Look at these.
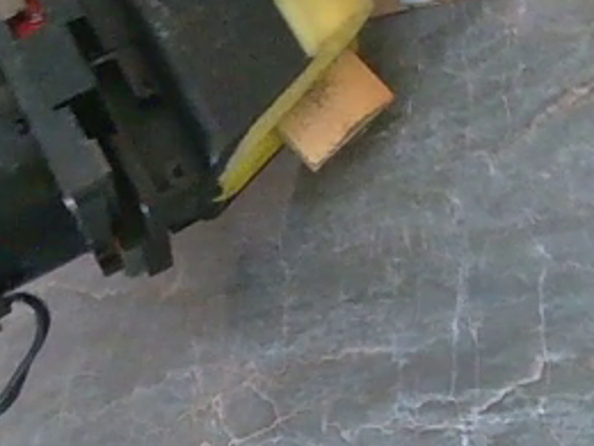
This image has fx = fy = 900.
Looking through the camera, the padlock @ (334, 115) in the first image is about 256 mm away.
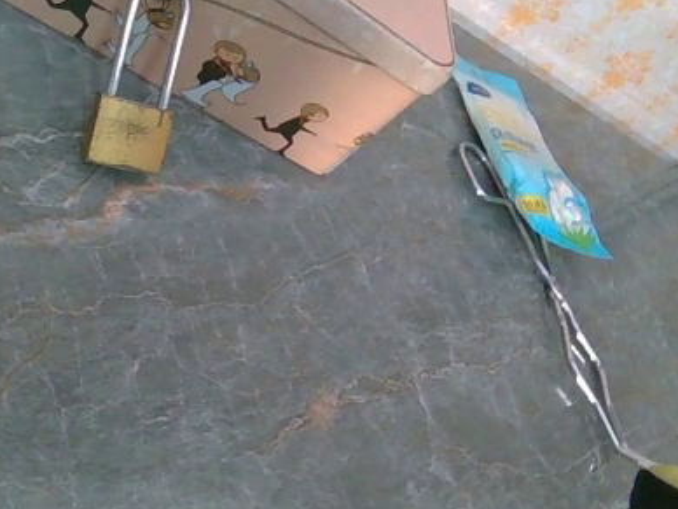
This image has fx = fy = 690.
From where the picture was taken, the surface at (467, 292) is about 383 mm away.
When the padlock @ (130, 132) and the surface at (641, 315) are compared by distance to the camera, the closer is the padlock @ (130, 132).
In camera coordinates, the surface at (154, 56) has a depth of 284 mm.
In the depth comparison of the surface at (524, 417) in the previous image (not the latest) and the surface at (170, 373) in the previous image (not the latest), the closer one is the surface at (524, 417) in the previous image (not the latest).
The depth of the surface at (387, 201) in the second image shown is 372 mm.
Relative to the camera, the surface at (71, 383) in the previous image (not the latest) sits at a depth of 325 mm.
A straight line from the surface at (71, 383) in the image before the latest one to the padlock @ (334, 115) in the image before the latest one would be 146 mm long.
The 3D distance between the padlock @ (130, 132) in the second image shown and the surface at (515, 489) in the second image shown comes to 237 mm.
